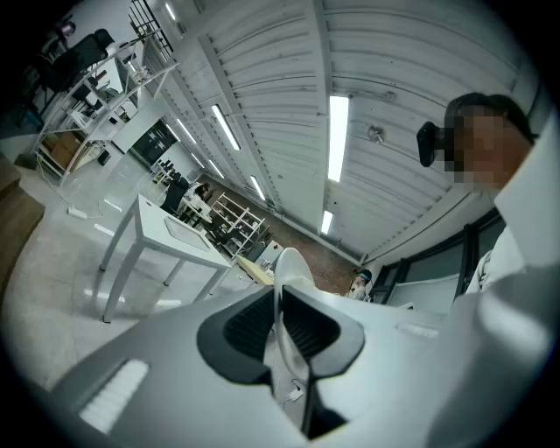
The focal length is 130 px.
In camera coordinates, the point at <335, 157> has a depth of 1.35 m.
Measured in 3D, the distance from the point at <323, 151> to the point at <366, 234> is 2.16 m.
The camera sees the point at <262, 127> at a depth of 2.08 m.
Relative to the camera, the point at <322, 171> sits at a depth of 1.88 m.
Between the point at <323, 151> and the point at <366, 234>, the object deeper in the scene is the point at <366, 234>.
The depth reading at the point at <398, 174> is 1.24 m.
